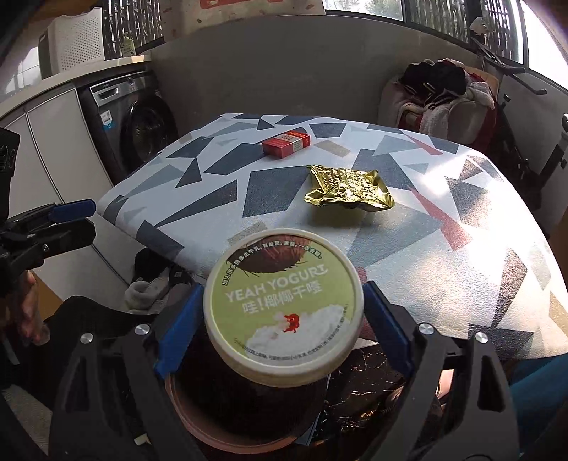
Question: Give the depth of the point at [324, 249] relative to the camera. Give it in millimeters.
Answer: 117 millimeters

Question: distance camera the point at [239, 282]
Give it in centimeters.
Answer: 10.6 centimeters

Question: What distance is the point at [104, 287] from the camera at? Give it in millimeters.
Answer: 606 millimeters

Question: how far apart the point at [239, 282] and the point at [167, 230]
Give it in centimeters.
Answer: 23.0 centimeters

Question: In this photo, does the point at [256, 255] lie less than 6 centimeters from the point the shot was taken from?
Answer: no

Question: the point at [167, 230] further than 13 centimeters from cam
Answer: yes

